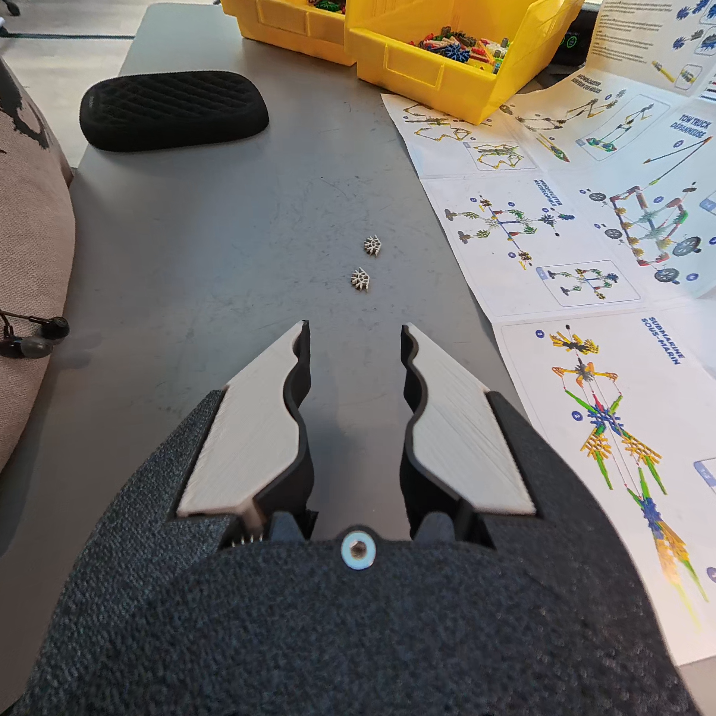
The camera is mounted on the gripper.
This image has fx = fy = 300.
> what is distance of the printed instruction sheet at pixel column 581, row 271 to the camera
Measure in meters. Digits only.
0.254
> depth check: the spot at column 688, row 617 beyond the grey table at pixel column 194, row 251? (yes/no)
No
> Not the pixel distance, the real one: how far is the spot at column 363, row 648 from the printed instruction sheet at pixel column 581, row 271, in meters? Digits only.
0.306
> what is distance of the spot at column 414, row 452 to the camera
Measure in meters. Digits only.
0.074
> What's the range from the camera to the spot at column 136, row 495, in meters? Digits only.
0.064
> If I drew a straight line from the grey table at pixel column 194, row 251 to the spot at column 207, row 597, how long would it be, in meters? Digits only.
0.251
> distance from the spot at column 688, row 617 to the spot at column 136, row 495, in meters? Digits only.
0.234
